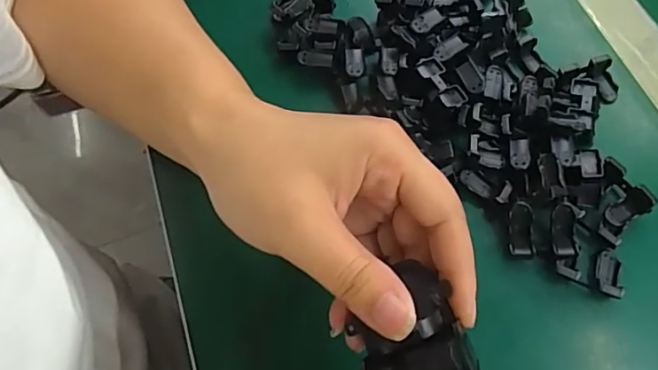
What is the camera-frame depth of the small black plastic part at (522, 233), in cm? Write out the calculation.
Opposite edges: (519, 200), (522, 258)
Real span across the view ~ 3.1 cm
Apparent span = sqrt((522 - 519)**2 + (258 - 200)**2) = 58 px
Focal length ~ 510 px
Distance = focal length * real span / apparent span = 510 * 3.1 / 58 = 27.3 cm
